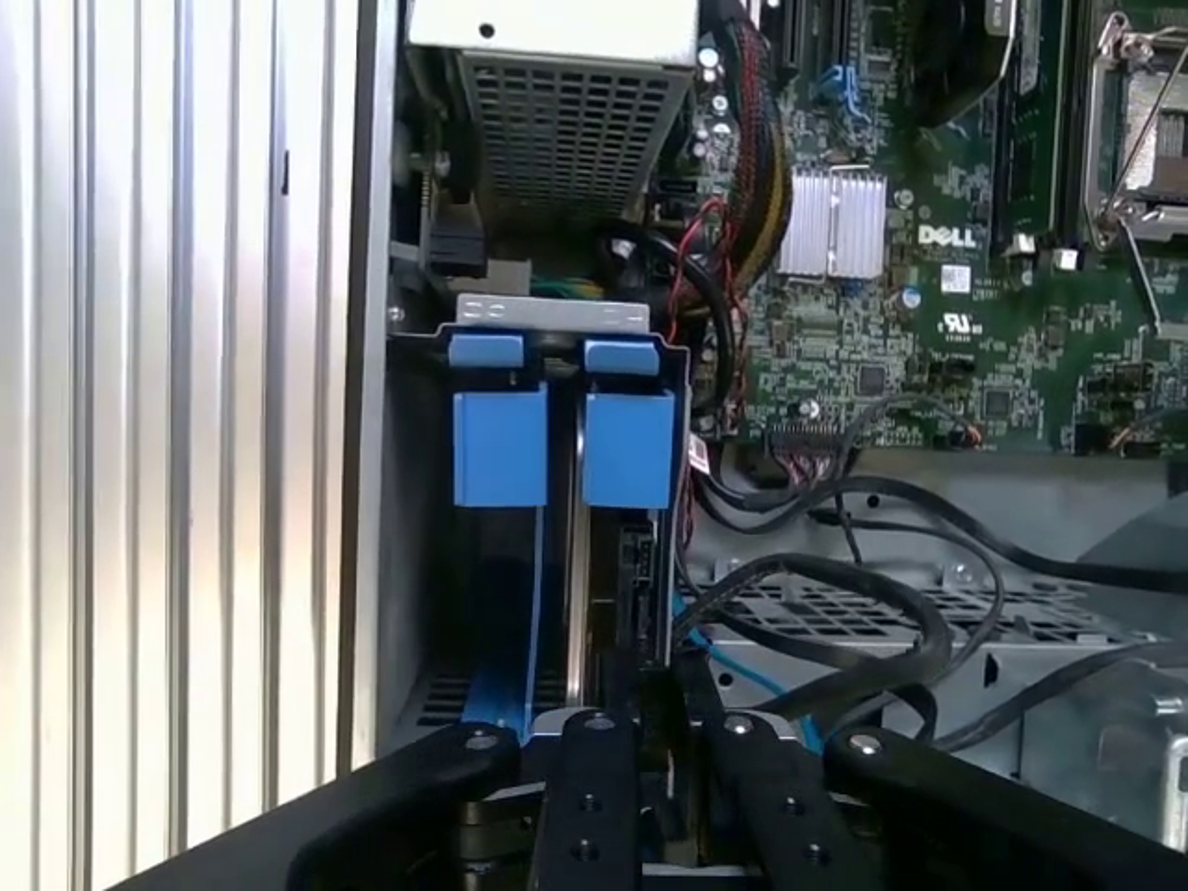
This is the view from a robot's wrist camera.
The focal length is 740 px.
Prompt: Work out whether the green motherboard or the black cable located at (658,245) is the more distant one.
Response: Probably the green motherboard.

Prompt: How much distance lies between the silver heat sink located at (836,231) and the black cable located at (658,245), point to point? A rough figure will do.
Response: Best guess: 113 mm.

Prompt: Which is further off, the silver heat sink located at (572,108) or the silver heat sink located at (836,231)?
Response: The silver heat sink located at (836,231) is farther.

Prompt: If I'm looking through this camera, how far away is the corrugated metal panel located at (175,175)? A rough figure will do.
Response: Close to 301 mm.

